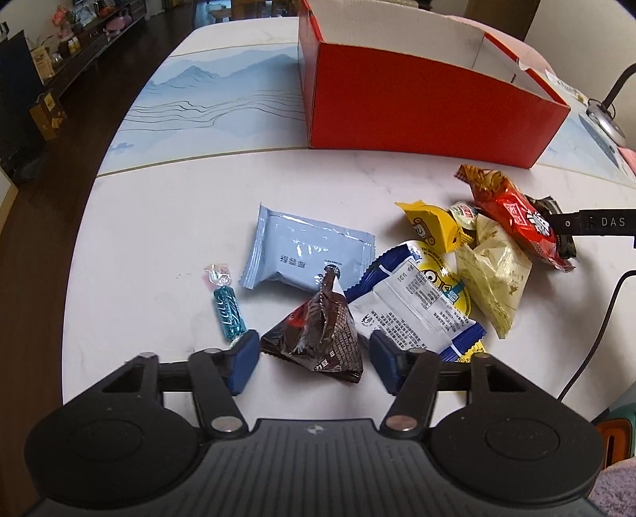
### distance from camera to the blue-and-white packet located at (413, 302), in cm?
16.8cm.

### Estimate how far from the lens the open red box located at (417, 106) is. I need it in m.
I'd say 0.217m.

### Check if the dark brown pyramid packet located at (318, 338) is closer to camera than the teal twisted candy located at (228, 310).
Yes

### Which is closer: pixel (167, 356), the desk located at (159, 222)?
Pixel (167, 356) is closer.

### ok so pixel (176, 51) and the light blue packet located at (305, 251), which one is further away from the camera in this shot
Pixel (176, 51) sits farther back.

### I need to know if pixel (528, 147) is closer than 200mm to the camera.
No

